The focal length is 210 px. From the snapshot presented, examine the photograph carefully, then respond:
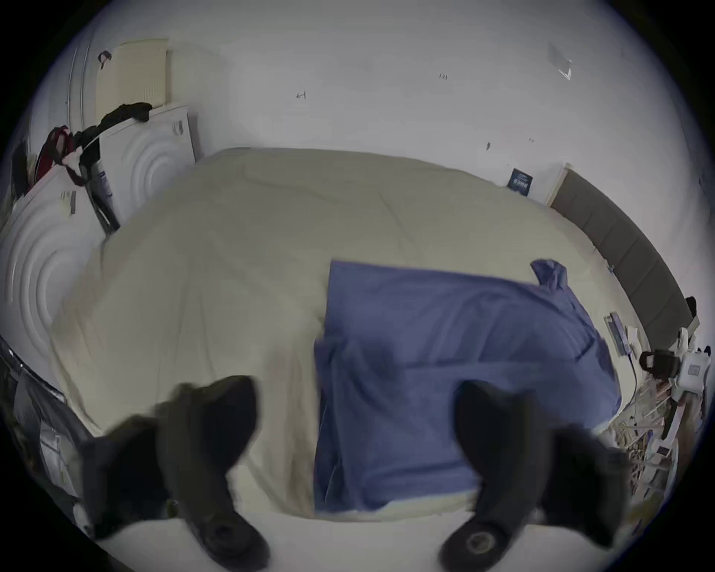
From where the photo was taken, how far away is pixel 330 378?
8.29 inches

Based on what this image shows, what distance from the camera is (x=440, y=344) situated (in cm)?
25.5

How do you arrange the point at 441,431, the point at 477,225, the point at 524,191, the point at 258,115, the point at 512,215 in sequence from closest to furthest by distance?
the point at 441,431 → the point at 477,225 → the point at 512,215 → the point at 258,115 → the point at 524,191

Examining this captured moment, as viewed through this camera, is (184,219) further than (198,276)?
Yes

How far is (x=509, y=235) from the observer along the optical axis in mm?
493

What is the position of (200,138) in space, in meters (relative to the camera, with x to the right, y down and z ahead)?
(-0.910, -0.859, 0.787)

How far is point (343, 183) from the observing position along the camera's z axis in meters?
0.540

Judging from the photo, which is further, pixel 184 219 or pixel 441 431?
pixel 184 219

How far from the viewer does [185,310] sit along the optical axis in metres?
0.245

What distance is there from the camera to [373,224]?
1.357 feet

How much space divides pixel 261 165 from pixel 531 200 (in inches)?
52.60

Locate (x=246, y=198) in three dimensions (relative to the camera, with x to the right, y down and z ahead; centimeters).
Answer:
(-27.5, -22.0, 44.8)

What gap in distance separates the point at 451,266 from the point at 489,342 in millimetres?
155

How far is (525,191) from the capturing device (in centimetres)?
96.8

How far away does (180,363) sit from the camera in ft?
0.645

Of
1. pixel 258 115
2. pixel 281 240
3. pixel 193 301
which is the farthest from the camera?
pixel 258 115

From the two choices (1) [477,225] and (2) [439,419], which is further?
(1) [477,225]

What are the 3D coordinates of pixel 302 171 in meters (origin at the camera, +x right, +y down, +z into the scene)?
(-0.173, -0.361, 0.583)

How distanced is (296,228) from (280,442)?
1.130 ft

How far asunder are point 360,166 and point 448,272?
21.31 inches

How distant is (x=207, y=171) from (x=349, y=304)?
78.6cm

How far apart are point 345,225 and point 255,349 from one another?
278mm

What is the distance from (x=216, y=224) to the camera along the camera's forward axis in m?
0.374
